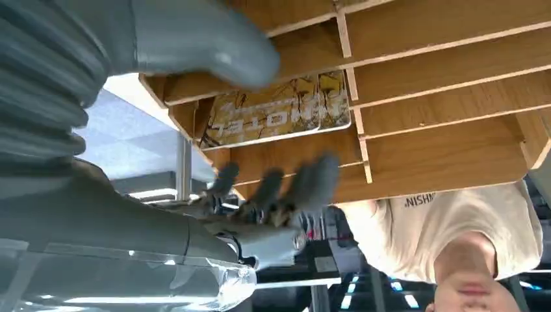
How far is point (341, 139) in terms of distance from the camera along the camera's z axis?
0.190m

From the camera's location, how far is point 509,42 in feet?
0.417

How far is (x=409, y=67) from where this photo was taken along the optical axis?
0.455 feet

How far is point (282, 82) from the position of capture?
0.130 meters

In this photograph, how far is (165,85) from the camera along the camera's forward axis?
0.472 ft

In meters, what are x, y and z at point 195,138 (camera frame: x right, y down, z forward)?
(-0.046, -0.011, 0.161)

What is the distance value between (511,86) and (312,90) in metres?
0.110

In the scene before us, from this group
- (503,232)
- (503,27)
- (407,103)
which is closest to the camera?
(503,27)

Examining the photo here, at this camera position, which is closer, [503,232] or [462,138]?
[462,138]

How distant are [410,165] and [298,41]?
0.119 metres

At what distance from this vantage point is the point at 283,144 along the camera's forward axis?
0.663 ft

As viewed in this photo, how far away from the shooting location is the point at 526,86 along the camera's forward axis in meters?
0.143

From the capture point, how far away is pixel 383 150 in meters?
0.202

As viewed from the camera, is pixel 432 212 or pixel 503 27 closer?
pixel 503 27

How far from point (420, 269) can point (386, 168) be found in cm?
61.3

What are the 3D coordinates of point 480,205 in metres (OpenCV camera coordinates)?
(0.497, 0.115, 0.677)

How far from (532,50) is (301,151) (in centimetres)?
12.8

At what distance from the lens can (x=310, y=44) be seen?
0.130 metres

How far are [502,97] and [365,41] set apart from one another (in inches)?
3.35

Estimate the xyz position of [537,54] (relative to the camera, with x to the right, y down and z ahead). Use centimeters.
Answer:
(11.4, -4.5, 12.2)

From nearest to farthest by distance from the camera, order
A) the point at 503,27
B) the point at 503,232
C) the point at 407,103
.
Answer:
1. the point at 503,27
2. the point at 407,103
3. the point at 503,232

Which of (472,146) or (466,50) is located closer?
(466,50)

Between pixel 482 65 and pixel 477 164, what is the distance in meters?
0.079
